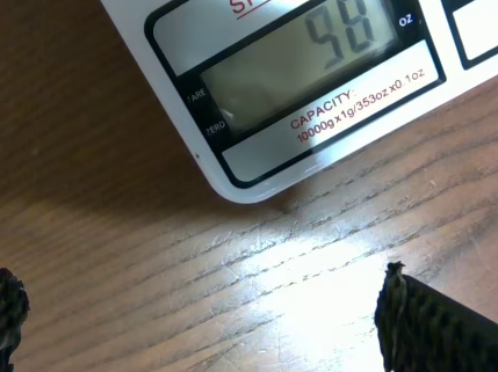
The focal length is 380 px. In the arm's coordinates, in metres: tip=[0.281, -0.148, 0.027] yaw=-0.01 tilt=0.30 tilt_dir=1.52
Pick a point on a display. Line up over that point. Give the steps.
Display: at (332, 37)
Spot straight below the gripper: (198, 241)
Gap right in the image ≈ 0.036 m
Gap up in the image ≈ 0.066 m
Image right, in the arm's axes = (cos(yaw), sin(yaw)) = (cos(-0.01), sin(-0.01)) = (1.000, -0.010)
Image up, in the arm's axes = (-sin(yaw), cos(yaw)) = (0.010, 1.000)
Move = gap right × image right + gap up × image up = 0.036 × (1.000, -0.010) + 0.066 × (0.010, 1.000) = (0.037, 0.066) m
Target = tip + move = (0.281, -0.148) + (0.037, 0.066) = (0.318, -0.082) m
Length of the move = √(0.037² + 0.066²) = 0.076 m
Already lined up (within 0.02 m)? 0.076 ≥ 0.02, so no
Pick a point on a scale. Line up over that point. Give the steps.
Scale: at (301, 49)
Spot straight below the gripper: (198, 241)
Gap right in the image ≈ 0.027 m
Gap up in the image ≈ 0.063 m
Image right, in the arm's axes = (cos(yaw), sin(yaw)) = (cos(-0.01), sin(-0.01)) = (1.000, -0.010)
Image up, in the arm's axes = (-sin(yaw), cos(yaw)) = (0.010, 1.000)
Move = gap right × image right + gap up × image up = 0.027 × (1.000, -0.010) + 0.063 × (0.010, 1.000) = (0.028, 0.063) m
Target = tip + move = (0.281, -0.148) + (0.028, 0.063) = (0.309, -0.085) m
Length of the move = √(0.028² + 0.063²) = 0.069 m
Already lined up (within 0.02 m)? 0.069 ≥ 0.02, so no
